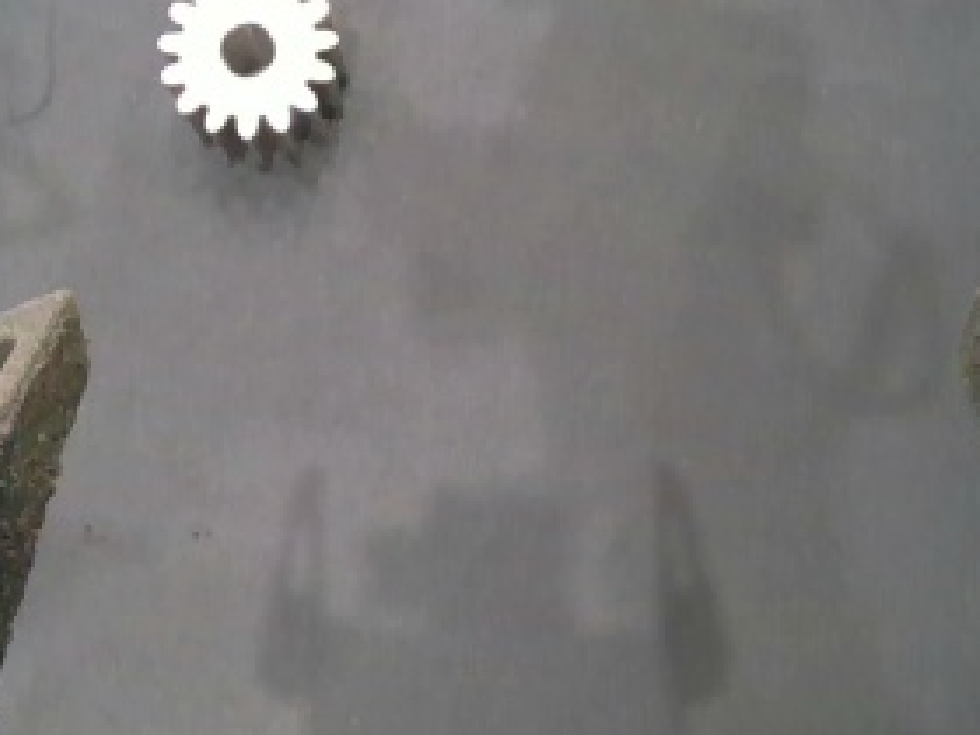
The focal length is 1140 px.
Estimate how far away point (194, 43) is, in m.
0.313
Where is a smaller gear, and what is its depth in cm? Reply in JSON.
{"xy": [257, 78], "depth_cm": 31.3}
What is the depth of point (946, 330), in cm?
33.0
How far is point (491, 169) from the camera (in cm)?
33.9
